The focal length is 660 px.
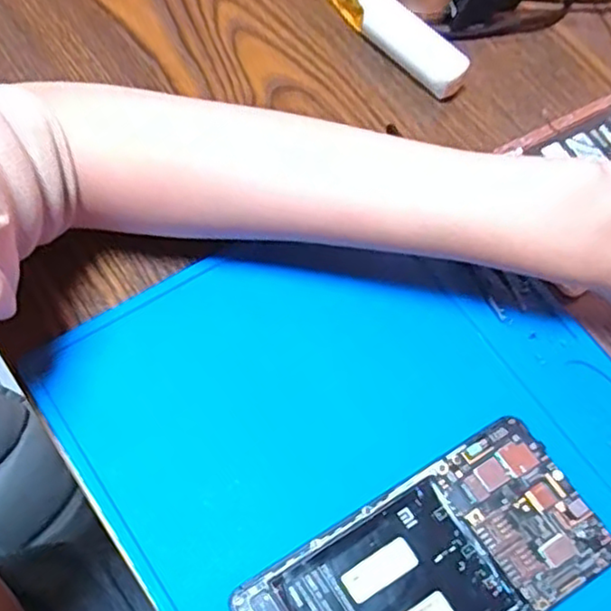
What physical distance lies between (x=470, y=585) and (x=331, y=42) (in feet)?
0.97

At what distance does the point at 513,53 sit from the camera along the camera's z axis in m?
0.41

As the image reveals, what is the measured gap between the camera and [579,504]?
27.4cm

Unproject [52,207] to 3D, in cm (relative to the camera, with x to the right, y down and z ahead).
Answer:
(-10.1, -3.8, 26.6)

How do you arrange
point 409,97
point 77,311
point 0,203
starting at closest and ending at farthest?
1. point 0,203
2. point 77,311
3. point 409,97

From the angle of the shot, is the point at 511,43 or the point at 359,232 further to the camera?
the point at 511,43

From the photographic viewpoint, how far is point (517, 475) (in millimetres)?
278

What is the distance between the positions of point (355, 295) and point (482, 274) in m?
0.06

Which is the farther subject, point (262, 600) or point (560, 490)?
point (560, 490)

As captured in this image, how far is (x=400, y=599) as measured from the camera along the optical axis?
0.822ft

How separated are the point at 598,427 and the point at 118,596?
34.7cm

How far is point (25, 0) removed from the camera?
0.39 m

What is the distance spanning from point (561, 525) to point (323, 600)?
0.10 metres

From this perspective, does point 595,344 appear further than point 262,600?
Yes

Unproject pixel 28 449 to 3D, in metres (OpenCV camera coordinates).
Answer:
(-0.259, 0.135, 0.584)

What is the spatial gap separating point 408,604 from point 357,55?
292 millimetres

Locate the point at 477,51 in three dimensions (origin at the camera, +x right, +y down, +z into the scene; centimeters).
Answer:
(9.4, -13.7, 40.4)

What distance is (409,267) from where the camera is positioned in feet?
1.07

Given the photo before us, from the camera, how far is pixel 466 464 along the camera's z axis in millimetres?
278

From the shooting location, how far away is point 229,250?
0.32m

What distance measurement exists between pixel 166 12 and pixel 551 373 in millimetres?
284

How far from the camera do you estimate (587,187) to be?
27.8 centimetres

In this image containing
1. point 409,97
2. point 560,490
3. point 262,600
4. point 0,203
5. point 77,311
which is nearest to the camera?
point 0,203
